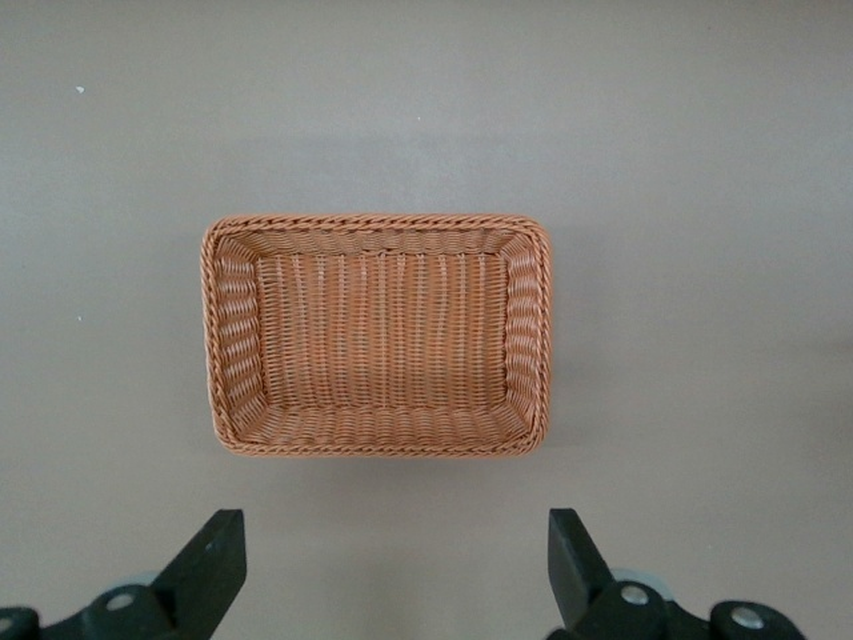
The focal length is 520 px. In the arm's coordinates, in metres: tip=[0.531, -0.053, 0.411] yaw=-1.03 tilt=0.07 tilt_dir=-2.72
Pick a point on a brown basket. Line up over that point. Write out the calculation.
Brown basket: pixel (365, 334)
Spot straight below the gripper: (424, 322)
Gap right in the image ≈ -0.066 m
Gap up in the image ≈ -0.011 m
Image right, in the arm's axes = (cos(yaw), sin(yaw)) = (cos(-1.03), sin(-1.03)) = (0.515, -0.857)
Image up, in the arm's axes = (-sin(yaw), cos(yaw)) = (0.857, 0.515)
Move = gap right × image right + gap up × image up = -0.066 × (0.515, -0.857) + (-0.011) × (0.857, 0.515) = (-0.043, 0.051) m
Goal = tip + move = (0.531, -0.053) + (-0.043, 0.051) = (0.488, -0.002) m
Length of the move = √((-0.043)² + 0.051²) = 0.067 m
Lined up before moving (within 0.02 m)? 0.067 ≥ 0.02, so no
